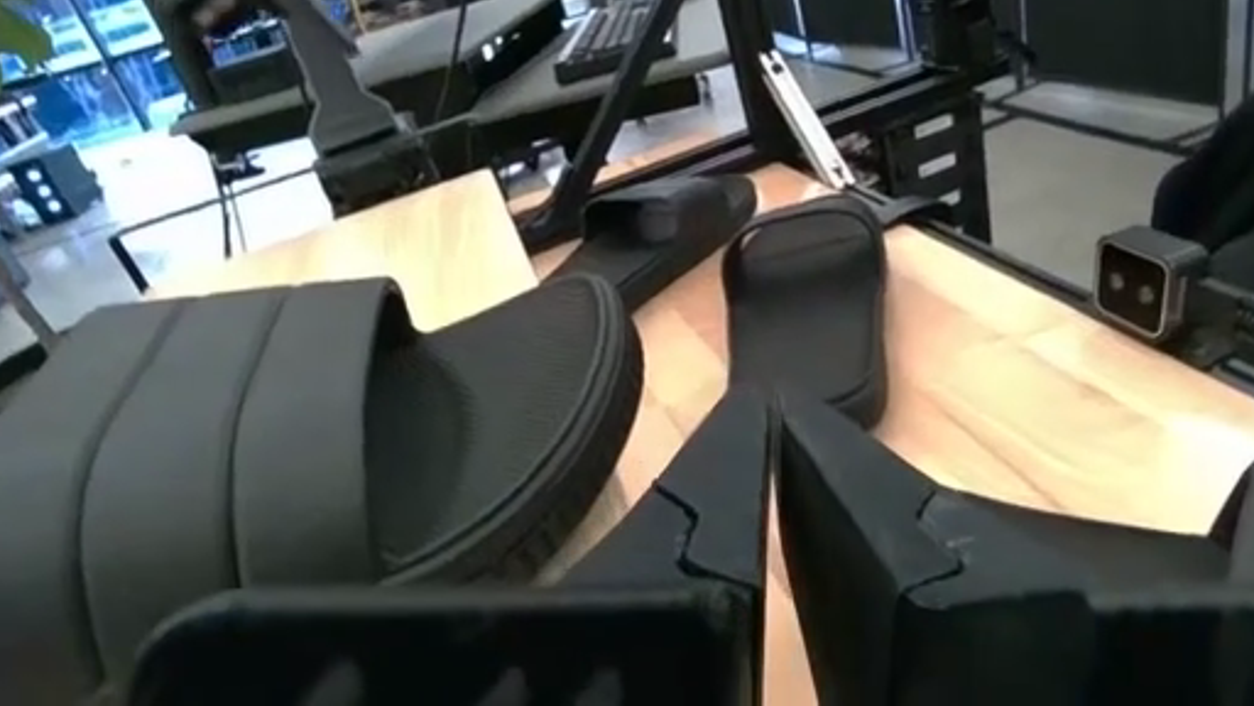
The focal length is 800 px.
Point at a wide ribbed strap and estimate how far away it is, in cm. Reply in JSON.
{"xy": [300, 474], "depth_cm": 14.6}
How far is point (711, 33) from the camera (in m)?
0.953
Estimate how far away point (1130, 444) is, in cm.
35.3
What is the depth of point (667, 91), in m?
0.984
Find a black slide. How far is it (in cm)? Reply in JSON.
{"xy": [660, 224], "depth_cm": 62.0}
